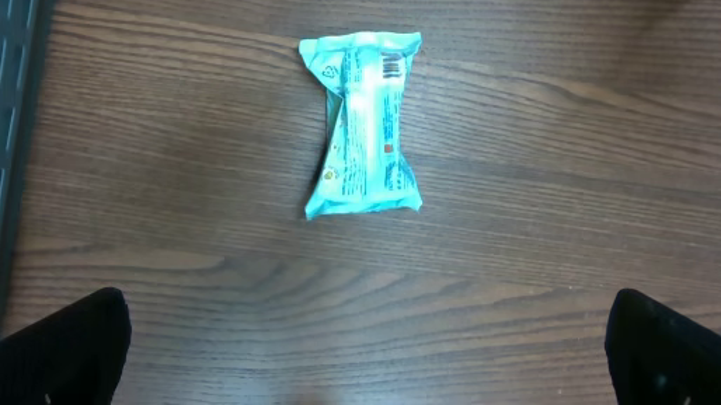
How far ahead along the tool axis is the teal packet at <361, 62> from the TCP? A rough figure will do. 23 cm in the pointing direction.
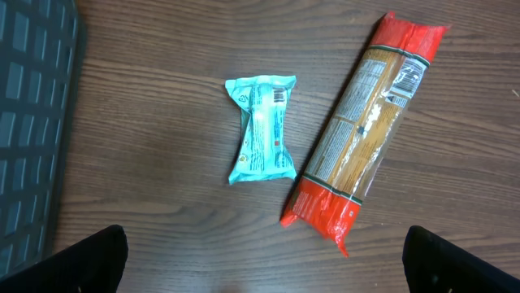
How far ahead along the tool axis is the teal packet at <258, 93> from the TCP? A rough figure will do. 23 cm in the pointing direction.
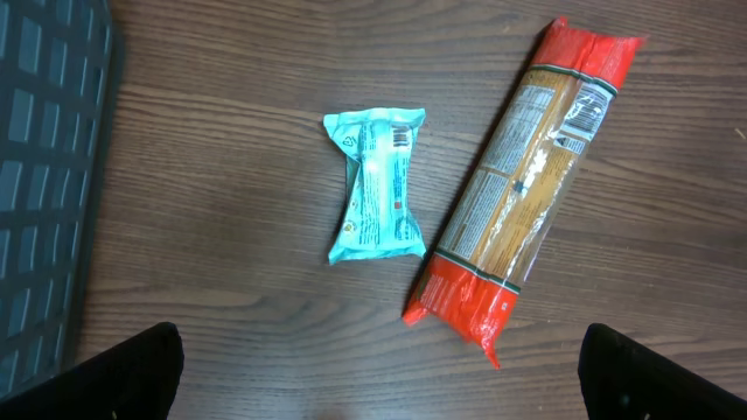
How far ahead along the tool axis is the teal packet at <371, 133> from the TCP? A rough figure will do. 23 cm in the pointing direction.
